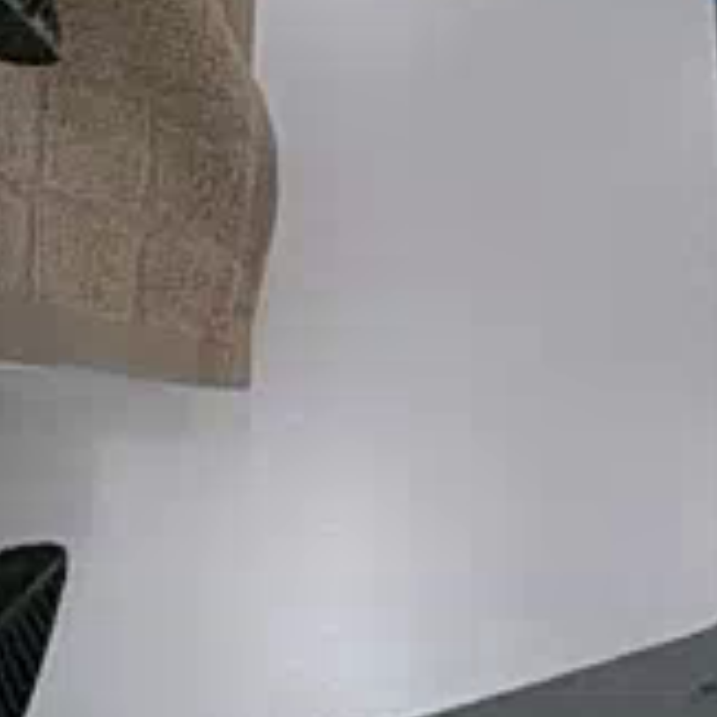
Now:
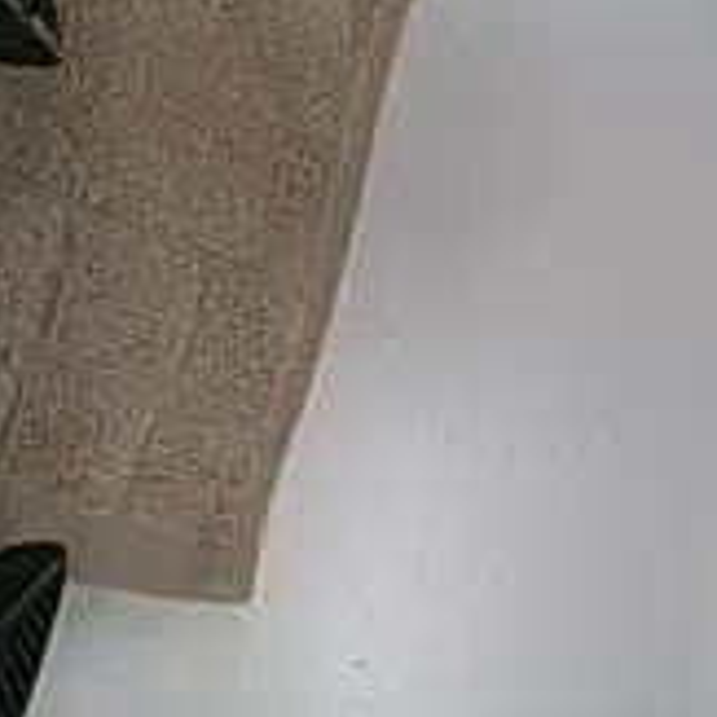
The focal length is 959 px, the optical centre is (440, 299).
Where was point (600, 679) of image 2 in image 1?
[538, 441]
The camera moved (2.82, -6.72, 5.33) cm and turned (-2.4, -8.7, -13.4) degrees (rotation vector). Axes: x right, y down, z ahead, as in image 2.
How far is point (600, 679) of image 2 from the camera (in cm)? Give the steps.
In image 1: (538, 441)
Lens distortion: small
Without the rotation = (538, 441) rotated by (2.4, 8.7, 13.4) degrees = (654, 440)
Disparity in y = 440 − 679 = -239 px
Pixels from centre = 440 − 299 = 141 px
Depth = (focal length × move down − pixels from centre × move ahead) / disparity = (959 × (-6.72) − 141 × 5.33) / (-239) = (-6444.48 − 751.53) / (-239) = -7196.01 / (-239) = 30.1 cm
